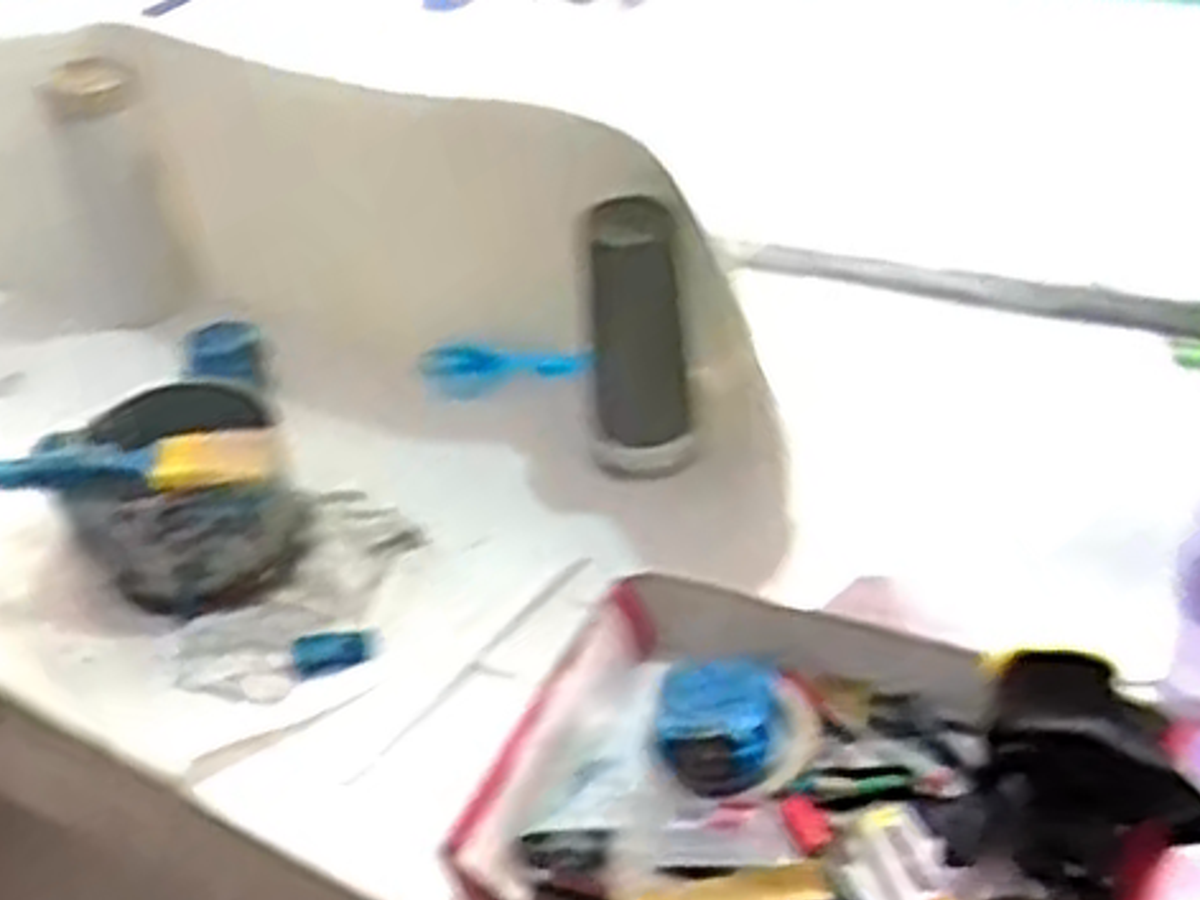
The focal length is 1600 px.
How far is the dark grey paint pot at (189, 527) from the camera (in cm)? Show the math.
Endpoints: (140, 391), (227, 606)
Real span ≈ 15.3 cm
Span in pixels = √((227 − 140)² + (606 − 391)²) = 232 px
Depth = focal length × real span ÷ span in pixels = 1600 × 15.3 ÷ 232 = 105.5 cm
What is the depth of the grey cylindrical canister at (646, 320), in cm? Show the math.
Endpoints: (636, 197), (645, 477)
Real span ≈ 18.6 cm
Span in pixels = √((645 − 636)² + (477 − 197)²) = 280 px
Depth = focal length × real span ÷ span in pixels = 1600 × 18.6 ÷ 280 = 106.3 cm
